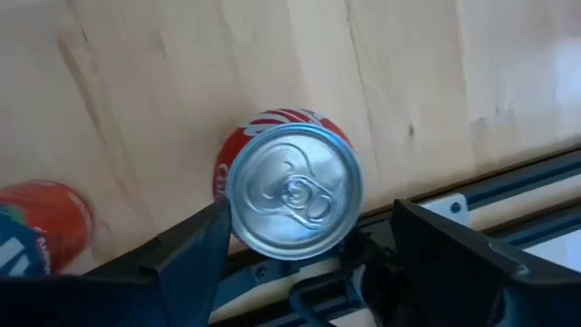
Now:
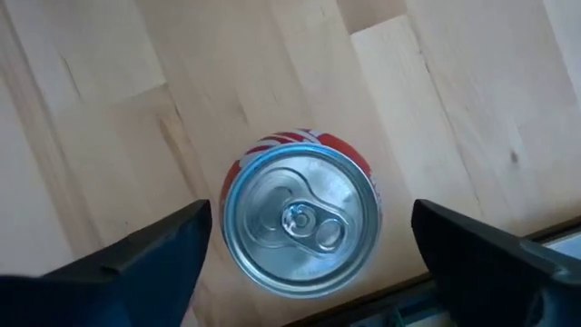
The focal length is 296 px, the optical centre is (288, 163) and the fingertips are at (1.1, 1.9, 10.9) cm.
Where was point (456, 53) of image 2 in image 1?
[378, 27]
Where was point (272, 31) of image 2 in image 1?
out of view
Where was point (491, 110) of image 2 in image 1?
[400, 87]
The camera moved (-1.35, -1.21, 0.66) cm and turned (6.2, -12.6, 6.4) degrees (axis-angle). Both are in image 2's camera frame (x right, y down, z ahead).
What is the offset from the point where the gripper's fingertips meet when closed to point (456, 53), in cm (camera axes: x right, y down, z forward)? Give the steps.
In image 1: (378, 27)
Lens distortion: small
Corrected for the turn = (378, 27) rotated by (-6.2, 12.6, -6.4) degrees = (434, 41)
Parallax in x = 434 - 456 = -22 px
Pixels from centre = 434 - 288 = 146 px
Depth = (focal length × move right - pixels from centre × move ahead) / parallax = (296 × (-1.35) - 146 × 0.66) / (-22) = (-399.6 - 96.36) / (-22) = -495.96 / (-22) = 22.5 cm
Right of the camera ≈ 12.9 cm
Down from the camera ≈ -8.5 cm
From the fingertips = (right, down, depth) - fingertips = (12.9, -8.5, 22.5) - (1.1, 1.9, 10.9) = (11.8, -10.4, 11.6) cm
Between the fingers? no
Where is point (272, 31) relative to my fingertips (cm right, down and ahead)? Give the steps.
In image 1: out of view, so can't triangulate
Depth ≈ 22.3 cm
Right of the camera = (x - centre x) × depth / focal length = (272 - 288) × 22.3 / 296 = -1.2 cm
Down from the camera = (y - centre y) × depth / focal length = (31 - 163) × 22.3 / 296 = -9.9 cm
From the fingertips = (right, down, depth) - fingertips = (-1.2, -9.9, 22.3) - (1.1, 1.9, 10.9) = (-2.3, -11.8, 11.4) cm
Between the fingers? no
